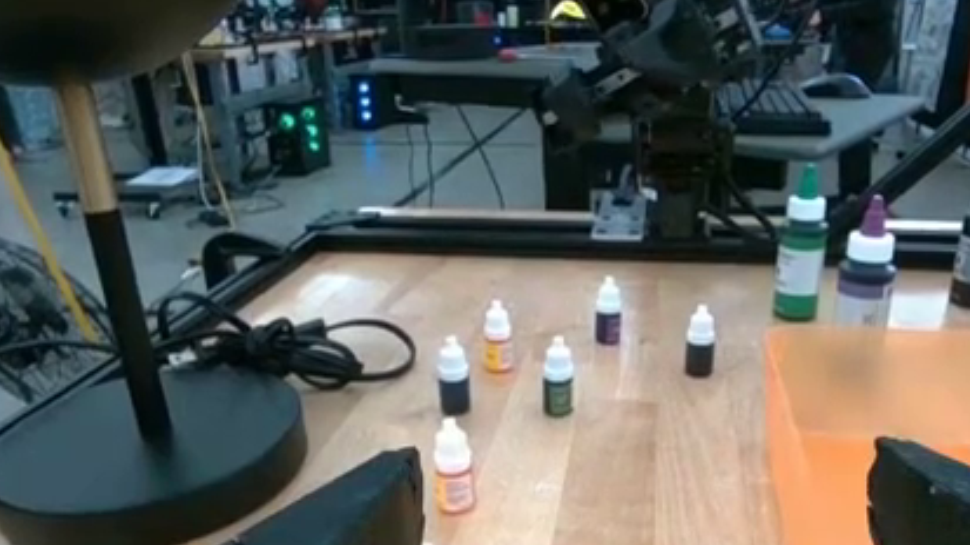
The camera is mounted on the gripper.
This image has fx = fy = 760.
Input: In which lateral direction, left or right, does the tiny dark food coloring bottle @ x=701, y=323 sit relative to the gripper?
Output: right
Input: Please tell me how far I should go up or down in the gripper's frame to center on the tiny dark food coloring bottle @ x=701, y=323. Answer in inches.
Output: down: 4.6 inches
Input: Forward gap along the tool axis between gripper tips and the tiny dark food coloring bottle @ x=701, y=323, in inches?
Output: approx. 15.5 inches
